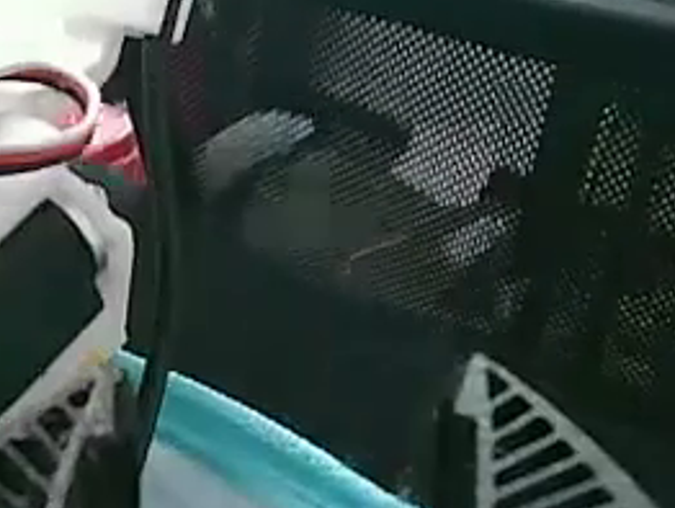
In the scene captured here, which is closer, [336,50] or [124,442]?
[124,442]

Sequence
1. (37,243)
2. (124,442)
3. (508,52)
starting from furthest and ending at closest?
(508,52) > (37,243) > (124,442)

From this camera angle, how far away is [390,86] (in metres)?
0.516

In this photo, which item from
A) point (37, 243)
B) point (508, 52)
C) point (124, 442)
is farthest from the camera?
point (508, 52)

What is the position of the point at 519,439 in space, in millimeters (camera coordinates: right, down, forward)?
(16, 17, 109)

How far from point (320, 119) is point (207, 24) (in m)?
0.070

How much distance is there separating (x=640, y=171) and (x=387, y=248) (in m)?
0.132

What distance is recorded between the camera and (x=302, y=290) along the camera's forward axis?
57.0 centimetres

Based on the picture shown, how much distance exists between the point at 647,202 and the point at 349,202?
0.141m

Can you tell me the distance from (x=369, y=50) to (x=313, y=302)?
128mm

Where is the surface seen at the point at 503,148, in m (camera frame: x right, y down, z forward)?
(0.072, -0.046, 0.513)

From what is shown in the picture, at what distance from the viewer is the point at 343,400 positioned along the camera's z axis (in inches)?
19.70

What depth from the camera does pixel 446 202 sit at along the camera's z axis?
54.2 cm

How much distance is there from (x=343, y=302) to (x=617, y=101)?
164mm

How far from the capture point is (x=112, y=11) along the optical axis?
0.562 ft

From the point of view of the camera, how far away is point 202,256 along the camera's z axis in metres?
0.584

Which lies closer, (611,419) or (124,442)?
(124,442)

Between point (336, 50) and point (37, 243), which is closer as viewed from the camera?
point (37, 243)

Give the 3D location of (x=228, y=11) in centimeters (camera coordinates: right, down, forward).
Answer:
(-5.0, -11.2, 53.1)

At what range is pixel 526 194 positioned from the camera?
522 millimetres

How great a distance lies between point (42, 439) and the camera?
0.109 m

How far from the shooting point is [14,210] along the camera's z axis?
15.2 centimetres

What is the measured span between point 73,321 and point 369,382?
355mm
